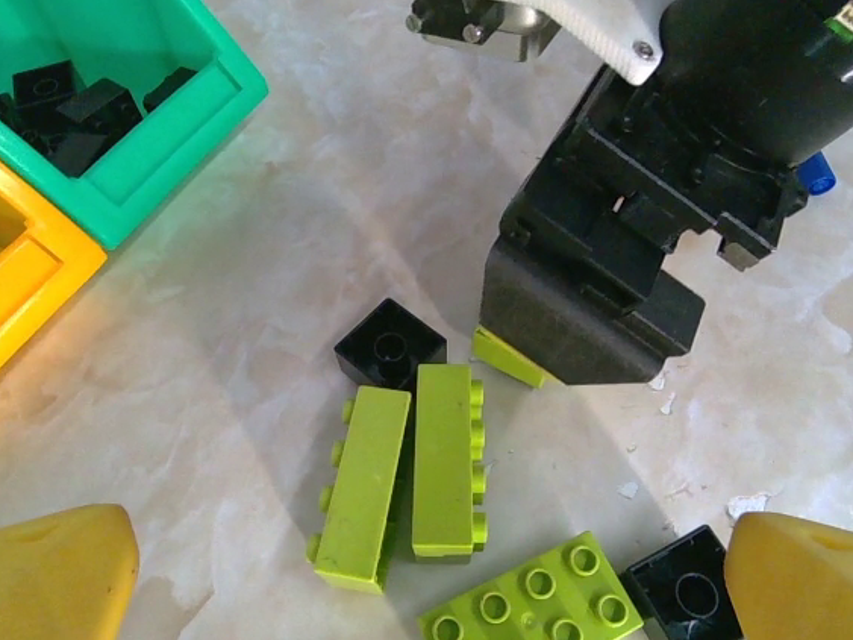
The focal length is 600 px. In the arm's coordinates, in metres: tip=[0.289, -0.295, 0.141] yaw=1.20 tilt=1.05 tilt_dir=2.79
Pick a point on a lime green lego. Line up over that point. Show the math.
Lime green lego: at (531, 622)
Going straight down, the gripper lands at: (437, 628)
Offset right in the image ≈ 0.029 m
Offset up in the image ≈ 0.002 m
Image right, in the arm's axes = (cos(yaw), sin(yaw)) = (cos(1.20), sin(1.20)) = (0.362, 0.932)
Image up, in the arm's axes = (-sin(yaw), cos(yaw)) = (-0.932, 0.362)
Move = offset right × image right + offset up × image up = 0.029 × (0.362, 0.932) + 0.002 × (-0.932, 0.362) = (0.009, 0.028) m
Target = tip + move = (0.289, -0.295) + (0.009, 0.028) = (0.298, -0.267) m
Length of the move = √(0.009² + 0.028²) = 0.029 m
Lined up before the move (within 0.02 m)? 0.029 ≥ 0.02, so no
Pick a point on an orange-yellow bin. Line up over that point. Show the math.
Orange-yellow bin: at (21, 258)
Going straight down, the gripper lands at: (437, 628)
Offset right in the image ≈ -0.163 m
Offset up in the image ≈ 0.126 m
Image right, in the arm's axes = (cos(yaw), sin(yaw)) = (cos(1.20), sin(1.20)) = (0.362, 0.932)
Image up, in the arm's axes = (-sin(yaw), cos(yaw)) = (-0.932, 0.362)
Move = offset right × image right + offset up × image up = -0.163 × (0.362, 0.932) + 0.126 × (-0.932, 0.362) = (-0.176, -0.106) m
Target = tip + move = (0.289, -0.295) + (-0.176, -0.106) = (0.113, -0.401) m
Length of the move = √((-0.176)² + (-0.106)²) = 0.205 m
Lined up before the move (within 0.02 m)? 0.205 ≥ 0.02, so no
